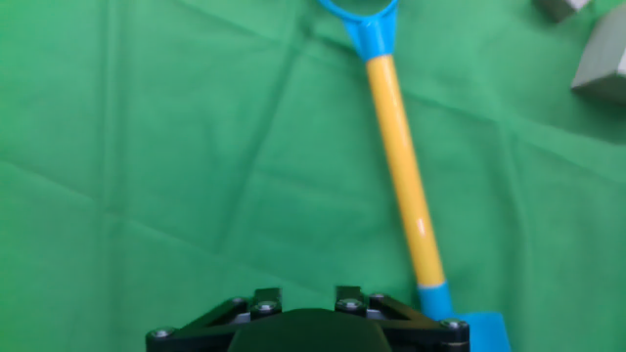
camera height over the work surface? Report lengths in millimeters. It's 354 mm up.
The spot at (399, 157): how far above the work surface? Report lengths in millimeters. It's 26 mm up.
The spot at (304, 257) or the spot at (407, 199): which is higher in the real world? It's the spot at (407, 199).
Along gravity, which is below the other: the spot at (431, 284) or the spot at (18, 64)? It's the spot at (18, 64).
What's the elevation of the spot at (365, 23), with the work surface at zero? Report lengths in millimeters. Its height is 26 mm.
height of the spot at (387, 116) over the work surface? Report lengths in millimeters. It's 25 mm up.
